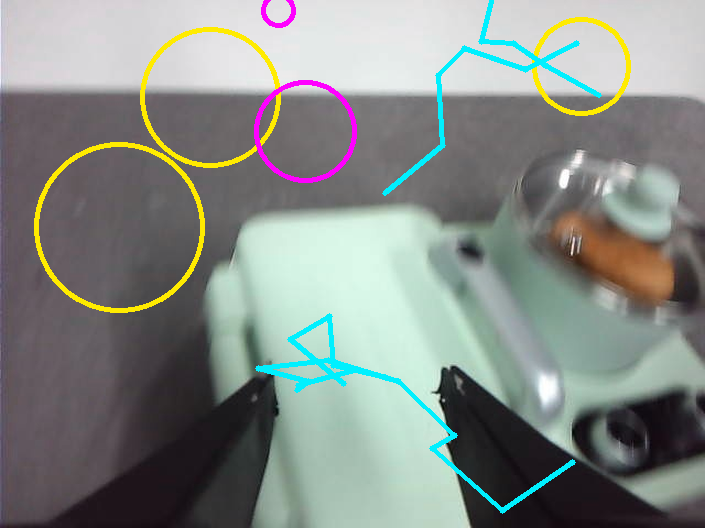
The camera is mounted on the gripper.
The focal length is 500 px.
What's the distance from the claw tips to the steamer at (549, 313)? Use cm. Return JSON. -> {"result_cm": 25.1}
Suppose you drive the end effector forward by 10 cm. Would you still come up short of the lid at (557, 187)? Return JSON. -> {"result": true}
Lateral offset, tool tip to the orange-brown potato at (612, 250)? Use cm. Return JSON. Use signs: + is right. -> {"right_cm": 17.1}
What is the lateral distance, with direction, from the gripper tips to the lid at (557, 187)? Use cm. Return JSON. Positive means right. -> {"right_cm": 15.4}
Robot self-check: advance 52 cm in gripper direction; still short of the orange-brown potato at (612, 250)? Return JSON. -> {"result": false}
